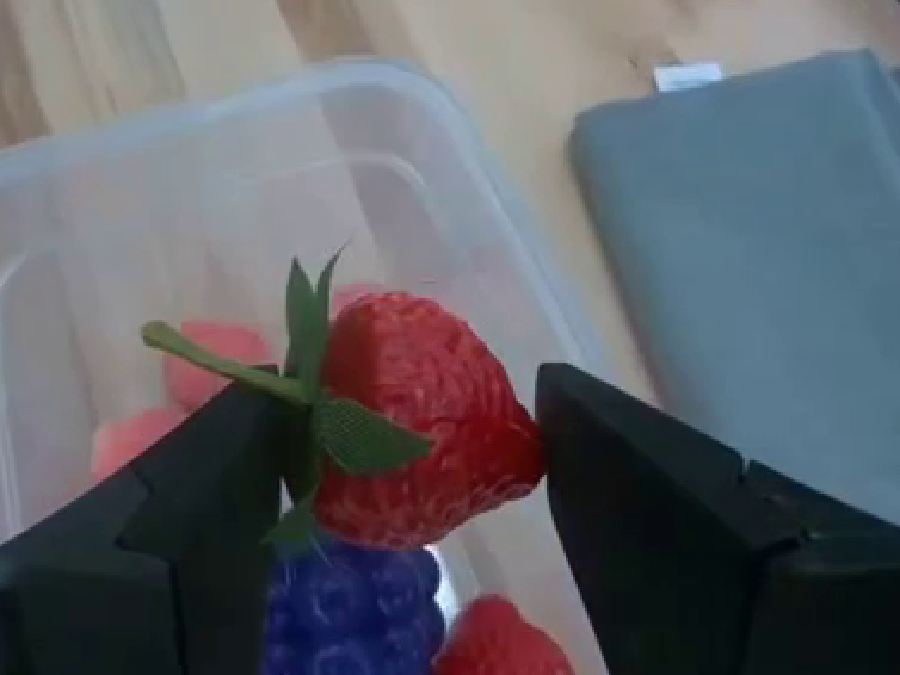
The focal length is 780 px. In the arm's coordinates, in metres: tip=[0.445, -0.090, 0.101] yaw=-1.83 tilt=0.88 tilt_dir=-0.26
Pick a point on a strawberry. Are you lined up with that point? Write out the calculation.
Strawberry: pixel (407, 425)
Where the gripper would land, going straight down: (414, 391)
Error right in the image ≈ -0.002 m
Error up in the image ≈ -0.008 m
Image right, in the arm's axes = (cos(yaw), sin(yaw)) = (cos(-1.83), sin(-1.83)) = (-0.256, -0.967)
Image up, in the arm's axes = (-sin(yaw), cos(yaw)) = (0.967, -0.256)
Move = error right × image right + error up × image up = -0.002 × (-0.256, -0.967) + (-0.008) × (0.967, -0.256) = (-0.007, 0.004) m
Goal = tip + move = (0.445, -0.090) + (-0.007, 0.004) = (0.438, -0.086) m
Length of the move = √((-0.007)² + 0.004²) = 0.008 m
Lined up (within 0.02 m)? 0.008 < 0.02, so yes
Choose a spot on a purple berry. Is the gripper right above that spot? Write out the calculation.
Purple berry: pixel (356, 626)
Where the gripper would land, going straight down: (414, 391)
Error right in the image ≈ -0.007 m
Error up in the image ≈ -0.026 m
Image right, in the arm's axes = (cos(yaw), sin(yaw)) = (cos(-1.83), sin(-1.83)) = (-0.256, -0.967)
Image up, in the arm's axes = (-sin(yaw), cos(yaw)) = (0.967, -0.256)
Move = error right × image right + error up × image up = -0.007 × (-0.256, -0.967) + (-0.026) × (0.967, -0.256) = (-0.023, 0.013) m
Goal = tip + move = (0.445, -0.090) + (-0.023, 0.013) = (0.422, -0.077) m
Length of the move = √((-0.023)² + 0.013²) = 0.026 m
Lined up (within 0.02 m)? 0.026 ≥ 0.02, so no
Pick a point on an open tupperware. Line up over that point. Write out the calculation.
Open tupperware: pixel (27, 306)
Where the gripper would land, going straight down: (414, 391)
Error right in the image ≈ -0.108 m
Error up in the image ≈ 0.069 m
Image right, in the arm's axes = (cos(yaw), sin(yaw)) = (cos(-1.83), sin(-1.83)) = (-0.256, -0.967)
Image up, in the arm's axes = (-sin(yaw), cos(yaw)) = (0.967, -0.256)
Move = error right × image right + error up × image up = -0.108 × (-0.256, -0.967) + 0.069 × (0.967, -0.256) = (0.094, 0.087) m
Goal = tip + move = (0.445, -0.090) + (0.094, 0.087) = (0.539, -0.003) m
Length of the move = √(0.094² + 0.087²) = 0.128 m
Already lined up (within 0.02 m)? 0.128 ≥ 0.02, so no
